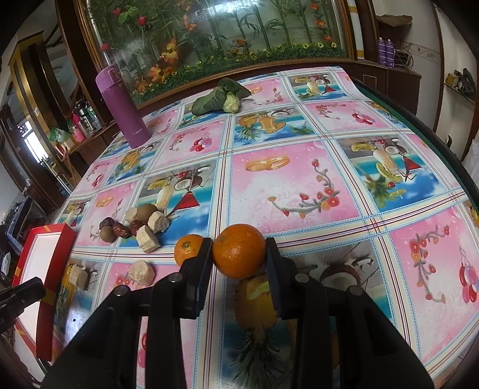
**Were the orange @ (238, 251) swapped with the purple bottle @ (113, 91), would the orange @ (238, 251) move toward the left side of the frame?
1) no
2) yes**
2

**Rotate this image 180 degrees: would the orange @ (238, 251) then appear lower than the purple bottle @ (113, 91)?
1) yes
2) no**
2

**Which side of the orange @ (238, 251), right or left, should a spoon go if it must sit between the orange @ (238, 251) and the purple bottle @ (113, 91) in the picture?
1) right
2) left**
2

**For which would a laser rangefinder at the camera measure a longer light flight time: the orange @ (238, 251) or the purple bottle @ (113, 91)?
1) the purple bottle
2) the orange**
1

